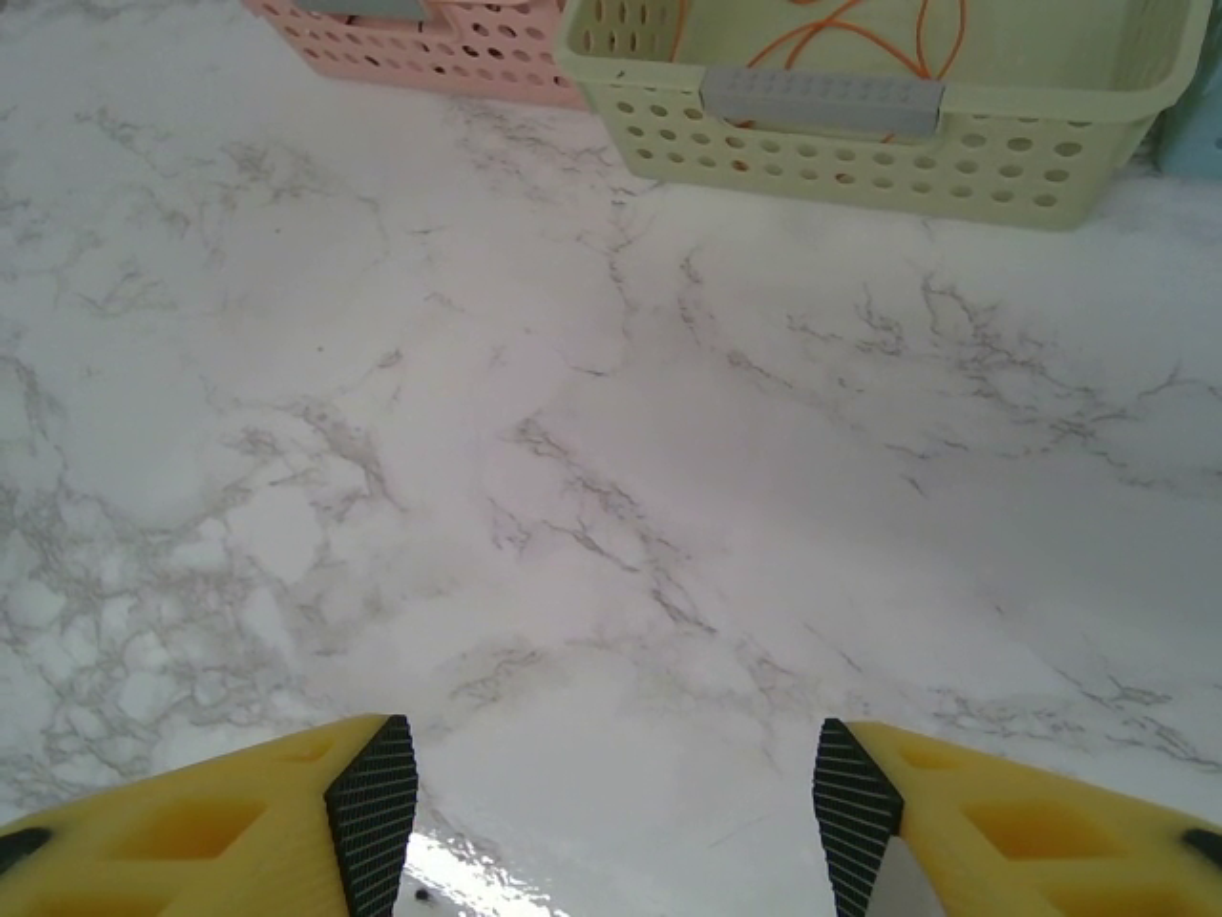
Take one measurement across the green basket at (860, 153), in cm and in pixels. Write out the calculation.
Actual span ≈ 19.6 cm
Edges: (598, 115), (1159, 115)
Apparent span = 1159 - 598 = 561 px
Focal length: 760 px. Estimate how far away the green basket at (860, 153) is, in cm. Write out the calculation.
Distance from the camera = focal length · actual span / apparent span = 760 · 19.6 / 561 = 26.6 cm
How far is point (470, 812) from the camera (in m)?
0.29
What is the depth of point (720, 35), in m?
0.36
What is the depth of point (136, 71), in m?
0.49
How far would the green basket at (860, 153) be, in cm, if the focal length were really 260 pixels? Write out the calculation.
Distance from the camera = focal length · actual span / apparent span = 260 · 19.6 / 561 = 9.1 cm
